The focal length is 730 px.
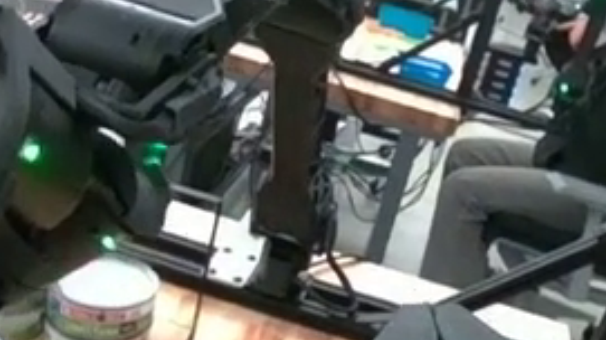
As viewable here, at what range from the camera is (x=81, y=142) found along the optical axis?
28.6 cm

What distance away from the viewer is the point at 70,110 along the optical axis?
282 mm

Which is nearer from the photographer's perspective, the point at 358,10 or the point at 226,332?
the point at 358,10

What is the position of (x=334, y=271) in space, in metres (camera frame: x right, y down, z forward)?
(0.040, 0.126, 0.892)

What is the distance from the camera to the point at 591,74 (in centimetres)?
192.0

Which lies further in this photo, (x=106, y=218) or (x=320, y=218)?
(x=320, y=218)

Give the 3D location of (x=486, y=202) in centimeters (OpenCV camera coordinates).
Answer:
(52.5, 9.3, 203.3)

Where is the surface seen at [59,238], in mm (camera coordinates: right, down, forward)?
(-97, 28, 301)

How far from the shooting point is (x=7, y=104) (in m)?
0.239

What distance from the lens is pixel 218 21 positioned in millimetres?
364

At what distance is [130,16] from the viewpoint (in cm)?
33.6

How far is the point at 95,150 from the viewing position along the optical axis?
11.69 inches

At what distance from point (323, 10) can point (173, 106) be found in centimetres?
25.6

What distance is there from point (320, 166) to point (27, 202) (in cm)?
45.5

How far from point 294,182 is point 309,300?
7.13 inches

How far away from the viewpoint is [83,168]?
287mm

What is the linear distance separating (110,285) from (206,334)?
177mm

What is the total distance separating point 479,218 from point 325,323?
133.7 cm

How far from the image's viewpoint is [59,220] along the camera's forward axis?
28.7cm

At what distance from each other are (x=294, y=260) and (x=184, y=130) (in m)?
0.489

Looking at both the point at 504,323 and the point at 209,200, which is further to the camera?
the point at 209,200

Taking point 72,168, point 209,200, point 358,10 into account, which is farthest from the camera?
point 209,200

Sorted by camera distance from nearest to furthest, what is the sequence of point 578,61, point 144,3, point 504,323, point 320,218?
point 144,3 → point 320,218 → point 504,323 → point 578,61
